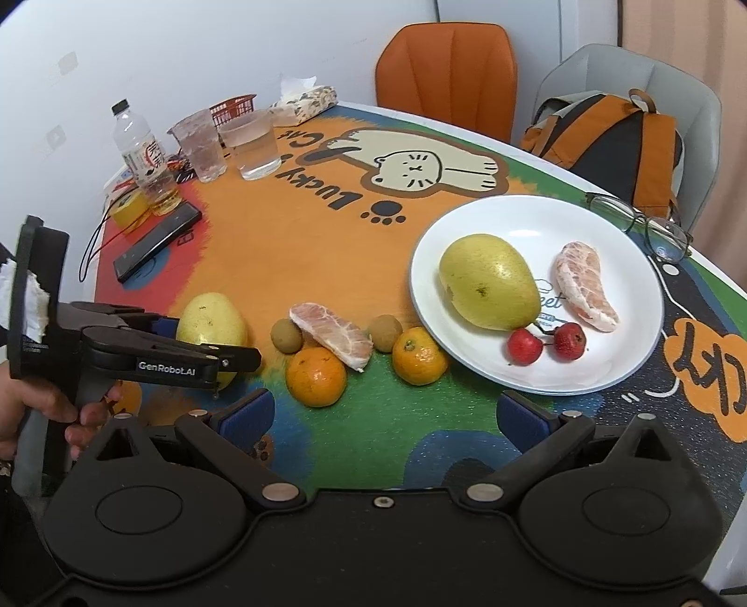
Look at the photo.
[request] A cursor meant for the peeled pink segment at column 577, row 264 was placed on the orange at column 419, row 361 by mistake. Which direction, as seen in this photo, corrects it: right or left?
[reply] right
[request] If an object sitting exactly at the photo's centre swapped places with the bottle at column 144, row 154, which way would that object move, right or left?
[reply] left
[request] If this image were projected onto a thin screen and watched from in front of the screen, would the peeled pink segment at column 577, row 264 appear to the right or left of the bottle at column 144, row 154?
[reply] right
[request] Suppose a fan blew on the white plate at column 535, row 224 from the side that faces the centre of the picture. Which way would it get pushed, right or left?
[reply] right
[request] Sorting items by how far they are from the camera, closest first, does the peeled pomelo segment at column 333, row 331 come after the bottle at column 144, row 154?
[reply] no
